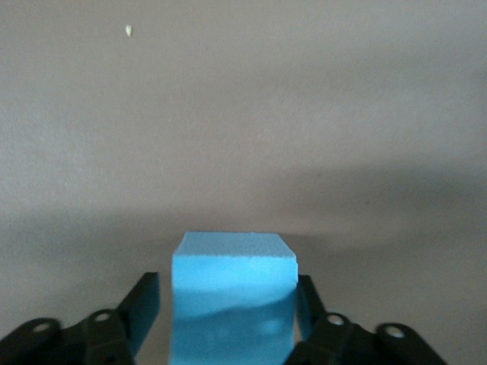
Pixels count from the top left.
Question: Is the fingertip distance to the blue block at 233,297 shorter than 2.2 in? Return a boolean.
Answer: True

